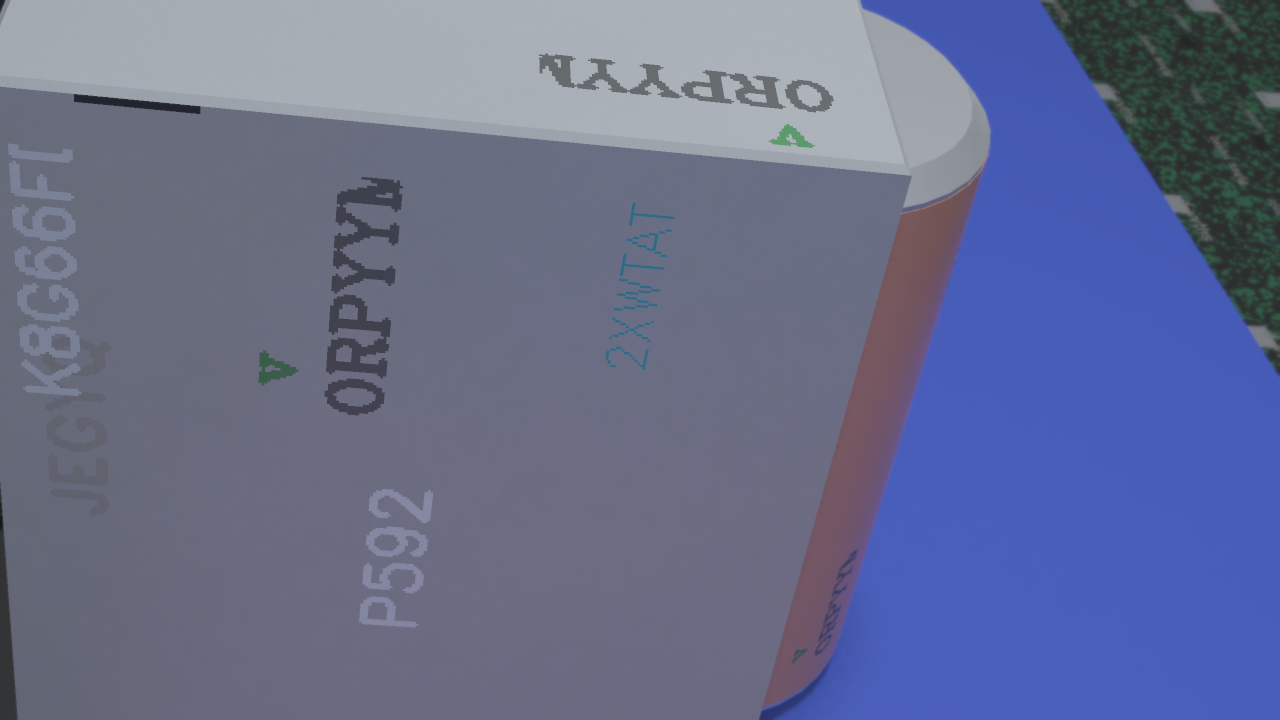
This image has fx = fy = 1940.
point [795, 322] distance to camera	212 mm
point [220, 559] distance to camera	230 mm
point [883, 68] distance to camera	316 mm
